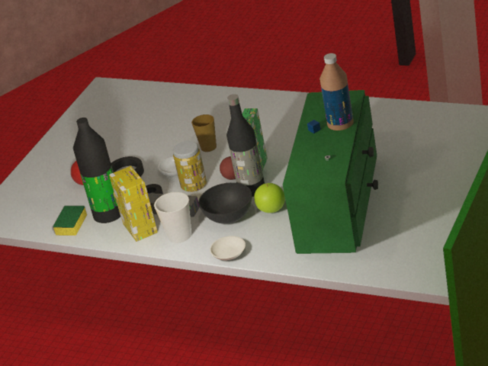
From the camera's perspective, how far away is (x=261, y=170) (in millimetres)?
3706

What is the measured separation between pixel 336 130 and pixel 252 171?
28.8 centimetres

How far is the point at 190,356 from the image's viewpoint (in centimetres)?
466.3

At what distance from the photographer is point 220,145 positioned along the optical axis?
396.4 cm

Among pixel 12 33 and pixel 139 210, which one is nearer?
pixel 139 210

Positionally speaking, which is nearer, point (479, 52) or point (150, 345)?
point (150, 345)

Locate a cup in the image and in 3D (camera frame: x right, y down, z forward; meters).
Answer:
[174,216], at (-0.180, 0.087, 3.544)

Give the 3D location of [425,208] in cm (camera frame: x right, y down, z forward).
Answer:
(47.3, 6.7, 354.6)

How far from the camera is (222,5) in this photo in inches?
266.53

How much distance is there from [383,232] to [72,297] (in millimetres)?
1869

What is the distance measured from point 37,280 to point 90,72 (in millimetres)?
1551

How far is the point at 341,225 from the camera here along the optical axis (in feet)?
11.154

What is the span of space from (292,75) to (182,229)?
8.558 ft

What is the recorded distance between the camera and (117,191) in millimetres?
3604

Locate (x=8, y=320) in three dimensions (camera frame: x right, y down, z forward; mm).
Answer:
(-866, 507, 4998)

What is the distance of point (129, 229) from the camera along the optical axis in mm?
3668

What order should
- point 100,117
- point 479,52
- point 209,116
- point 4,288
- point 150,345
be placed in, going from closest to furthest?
point 209,116, point 100,117, point 150,345, point 4,288, point 479,52

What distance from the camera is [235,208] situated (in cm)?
368.3
